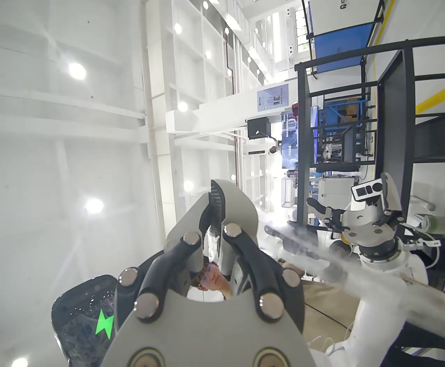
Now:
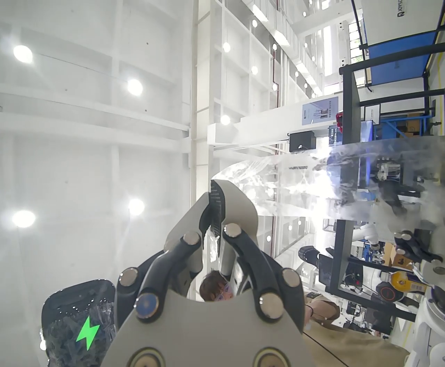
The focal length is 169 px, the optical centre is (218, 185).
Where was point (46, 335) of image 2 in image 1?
[62, 337]
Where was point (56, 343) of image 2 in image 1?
[75, 341]
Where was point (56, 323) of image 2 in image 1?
[71, 323]
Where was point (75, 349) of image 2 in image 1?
[97, 340]
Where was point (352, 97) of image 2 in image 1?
[305, 91]
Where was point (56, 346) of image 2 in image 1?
[76, 343]
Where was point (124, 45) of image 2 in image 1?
[60, 24]
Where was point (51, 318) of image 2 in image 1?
[63, 320]
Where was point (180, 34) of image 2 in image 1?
[125, 12]
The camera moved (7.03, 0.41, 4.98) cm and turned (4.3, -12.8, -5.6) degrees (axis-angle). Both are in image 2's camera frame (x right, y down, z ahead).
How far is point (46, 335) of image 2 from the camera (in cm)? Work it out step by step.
Match in image 1: (62, 337)
Lens distortion: too large to triangulate
Estimated depth: about 28.7 cm
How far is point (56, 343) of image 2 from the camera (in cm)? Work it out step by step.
Match in image 1: (75, 341)
Lens distortion: too large to triangulate
Estimated depth: about 28.0 cm
